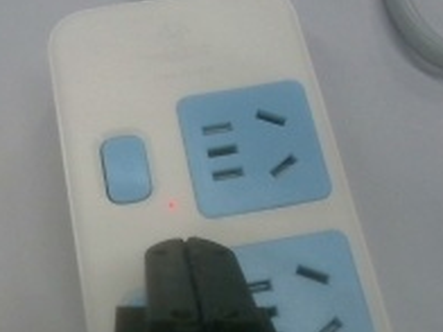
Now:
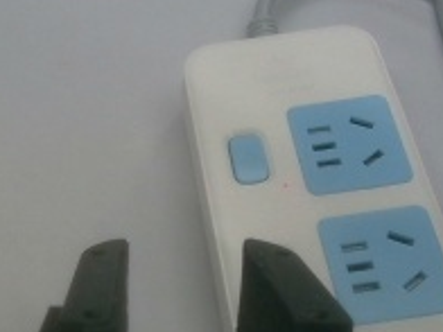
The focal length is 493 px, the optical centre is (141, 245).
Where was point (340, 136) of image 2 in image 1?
[242, 137]
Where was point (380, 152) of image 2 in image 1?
[293, 158]
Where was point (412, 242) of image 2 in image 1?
[327, 279]
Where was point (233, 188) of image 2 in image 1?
[106, 209]
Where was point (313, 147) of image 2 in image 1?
[208, 153]
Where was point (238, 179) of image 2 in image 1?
[112, 197]
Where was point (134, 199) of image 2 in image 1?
[1, 211]
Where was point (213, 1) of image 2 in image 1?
out of view
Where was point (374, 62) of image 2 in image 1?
[290, 34]
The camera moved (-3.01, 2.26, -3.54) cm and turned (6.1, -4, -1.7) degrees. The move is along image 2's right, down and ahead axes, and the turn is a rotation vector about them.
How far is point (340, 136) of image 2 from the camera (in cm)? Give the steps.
In image 1: (242, 137)
Lens distortion: small
With the camera's turn undone = (242, 137) rotated by (-6.1, 4, 1.7) degrees = (279, 193)
Parallax in x = 279 - 340 = -61 px
Pixels from centre = 279 - 141 = 138 px
Depth = (focal length · move right - pixels from centre · move ahead) / parallax = (493 · (-3.01) - 138 · (-3.54)) / (-61) = (-1483.93 - (-488.52)) / (-61) = -995.41 / (-61) = 16.3 cm
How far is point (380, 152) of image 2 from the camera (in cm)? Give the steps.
In image 1: (293, 158)
Lens distortion: small
With the camera's turn undone = (293, 158) rotated by (-6.1, 4, 1.7) degrees = (331, 215)
Parallax in y = 215 - 152 = 63 px
Pixels from centre = 215 - 245 = -30 px
Depth = (focal length · move down - pixels from centre · move ahead) / parallax = (493 · 2.26 - (-30) · (-3.54)) / 63 = (1114.18 - 106.2) / 63 = 1007.98 / 63 = 16.0 cm
